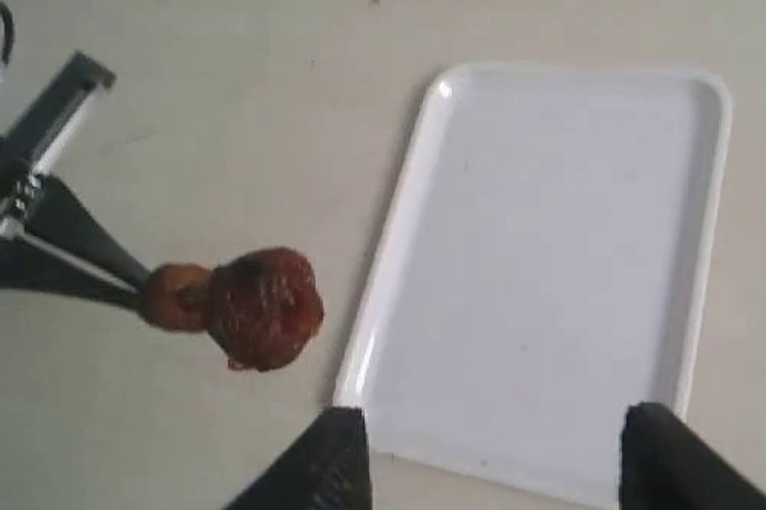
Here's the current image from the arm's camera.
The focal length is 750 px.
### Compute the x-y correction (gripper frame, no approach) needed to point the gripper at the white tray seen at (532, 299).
3 cm right, 10 cm down

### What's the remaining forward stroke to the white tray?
Around 30 cm

